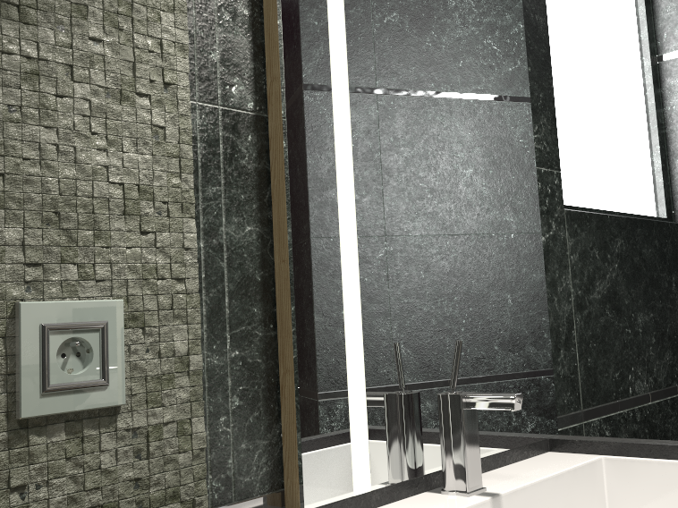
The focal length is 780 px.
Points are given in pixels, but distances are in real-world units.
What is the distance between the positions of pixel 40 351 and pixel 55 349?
0.06ft

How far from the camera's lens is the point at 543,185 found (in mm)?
1729

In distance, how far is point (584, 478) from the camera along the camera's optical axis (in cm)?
140

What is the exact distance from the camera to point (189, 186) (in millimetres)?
1104

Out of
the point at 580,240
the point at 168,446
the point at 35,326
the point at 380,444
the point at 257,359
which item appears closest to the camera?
the point at 35,326

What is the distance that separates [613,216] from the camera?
6.38 ft

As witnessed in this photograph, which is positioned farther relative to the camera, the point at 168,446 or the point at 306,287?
the point at 306,287

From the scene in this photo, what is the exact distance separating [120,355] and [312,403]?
0.95ft

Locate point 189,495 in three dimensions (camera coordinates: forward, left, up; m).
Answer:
(1.05, 0.19, -0.31)

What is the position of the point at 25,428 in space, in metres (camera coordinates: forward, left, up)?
(0.93, 0.35, -0.19)

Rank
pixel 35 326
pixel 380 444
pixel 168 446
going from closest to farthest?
pixel 35 326 < pixel 168 446 < pixel 380 444

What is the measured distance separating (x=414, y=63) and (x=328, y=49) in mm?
208

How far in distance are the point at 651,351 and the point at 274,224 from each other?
1.28 m

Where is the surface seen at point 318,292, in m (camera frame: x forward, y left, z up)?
(1.18, 0.03, -0.06)

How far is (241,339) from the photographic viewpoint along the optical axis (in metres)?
1.14

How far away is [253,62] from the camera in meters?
1.20

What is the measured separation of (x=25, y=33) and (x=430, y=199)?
69 centimetres

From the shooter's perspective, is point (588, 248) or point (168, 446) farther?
point (588, 248)

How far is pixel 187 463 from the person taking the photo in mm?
1059

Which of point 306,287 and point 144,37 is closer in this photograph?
point 144,37

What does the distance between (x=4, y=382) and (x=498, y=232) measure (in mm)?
917

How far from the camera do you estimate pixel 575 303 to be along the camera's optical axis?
5.81 ft

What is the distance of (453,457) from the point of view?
1259 mm
